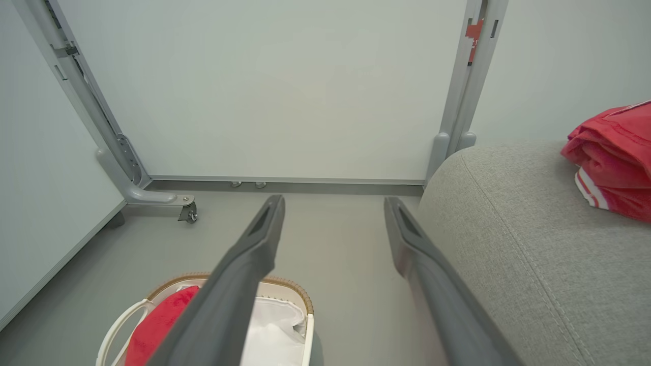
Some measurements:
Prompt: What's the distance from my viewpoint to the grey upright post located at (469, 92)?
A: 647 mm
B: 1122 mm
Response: A

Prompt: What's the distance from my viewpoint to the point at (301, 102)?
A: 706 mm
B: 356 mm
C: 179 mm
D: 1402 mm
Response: A

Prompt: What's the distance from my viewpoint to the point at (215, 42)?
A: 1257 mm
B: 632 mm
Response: B

